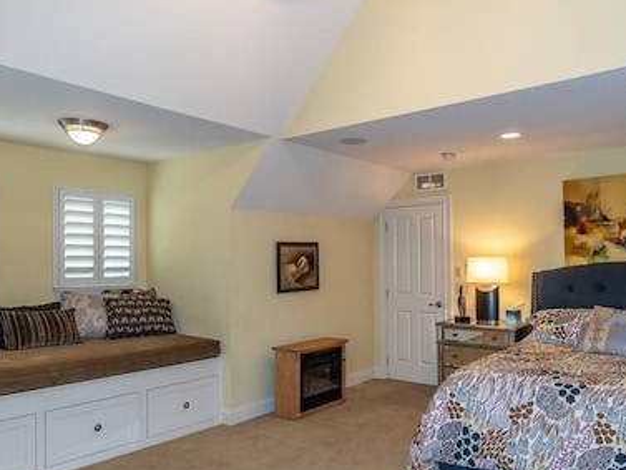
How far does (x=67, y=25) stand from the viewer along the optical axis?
291 cm

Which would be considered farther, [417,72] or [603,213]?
[603,213]

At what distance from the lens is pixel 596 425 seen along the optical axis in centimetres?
243

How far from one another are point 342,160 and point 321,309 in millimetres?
1551

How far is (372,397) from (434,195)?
2237mm

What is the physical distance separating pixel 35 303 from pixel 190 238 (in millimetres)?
1375

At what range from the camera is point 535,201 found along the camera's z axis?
16.0 ft

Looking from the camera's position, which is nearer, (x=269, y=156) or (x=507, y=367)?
(x=507, y=367)

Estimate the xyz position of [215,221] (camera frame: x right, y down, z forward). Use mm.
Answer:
(-854, -110, 4790)

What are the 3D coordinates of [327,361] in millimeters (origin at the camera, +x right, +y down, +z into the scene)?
(150, 1189, 4905)

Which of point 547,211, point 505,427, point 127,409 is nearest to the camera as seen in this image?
point 505,427

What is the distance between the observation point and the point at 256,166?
442 centimetres

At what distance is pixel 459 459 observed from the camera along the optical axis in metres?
2.85

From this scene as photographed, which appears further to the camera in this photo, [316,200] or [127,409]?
[316,200]

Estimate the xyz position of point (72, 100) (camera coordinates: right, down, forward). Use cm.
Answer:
(-146, -82, 342)

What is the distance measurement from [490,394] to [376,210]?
11.1ft

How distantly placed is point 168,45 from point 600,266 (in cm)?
372

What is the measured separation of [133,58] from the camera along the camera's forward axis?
325 cm

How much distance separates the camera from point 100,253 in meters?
5.11

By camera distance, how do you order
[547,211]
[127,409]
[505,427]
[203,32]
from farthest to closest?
1. [547,211]
2. [127,409]
3. [203,32]
4. [505,427]

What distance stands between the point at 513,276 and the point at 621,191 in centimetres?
122

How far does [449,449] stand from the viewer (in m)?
2.88

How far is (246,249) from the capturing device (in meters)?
4.75
